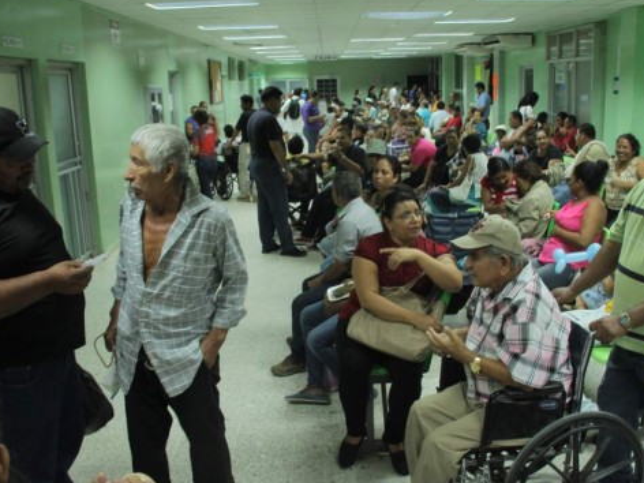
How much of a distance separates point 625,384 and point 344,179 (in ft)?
6.64

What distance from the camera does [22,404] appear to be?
6.67 feet

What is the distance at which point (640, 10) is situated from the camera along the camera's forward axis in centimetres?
831

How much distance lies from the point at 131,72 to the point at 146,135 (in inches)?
253

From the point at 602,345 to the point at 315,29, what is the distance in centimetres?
886

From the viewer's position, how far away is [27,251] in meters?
1.98

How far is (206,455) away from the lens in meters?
2.20

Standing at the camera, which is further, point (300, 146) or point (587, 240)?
point (300, 146)

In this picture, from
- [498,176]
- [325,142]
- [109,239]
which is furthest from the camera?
[325,142]

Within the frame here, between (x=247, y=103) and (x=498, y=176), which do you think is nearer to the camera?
(x=498, y=176)

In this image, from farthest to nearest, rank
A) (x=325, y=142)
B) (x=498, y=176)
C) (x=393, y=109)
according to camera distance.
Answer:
(x=393, y=109) > (x=325, y=142) > (x=498, y=176)

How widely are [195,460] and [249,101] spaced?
8.12 metres

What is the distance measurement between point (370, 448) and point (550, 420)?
1.04 m

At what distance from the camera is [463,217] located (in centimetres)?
514

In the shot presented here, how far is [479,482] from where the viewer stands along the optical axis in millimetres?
2210

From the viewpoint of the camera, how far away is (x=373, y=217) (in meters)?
3.58

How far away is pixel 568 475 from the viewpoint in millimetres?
2215

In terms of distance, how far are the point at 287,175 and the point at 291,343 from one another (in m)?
3.16

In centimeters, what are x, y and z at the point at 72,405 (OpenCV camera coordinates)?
(-88, 58, 230)

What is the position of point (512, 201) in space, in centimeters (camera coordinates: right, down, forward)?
(138, -29, 462)

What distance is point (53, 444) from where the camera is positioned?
7.00 ft

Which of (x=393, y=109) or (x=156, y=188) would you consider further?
(x=393, y=109)

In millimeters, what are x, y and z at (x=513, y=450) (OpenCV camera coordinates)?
(669, 731, 2238)
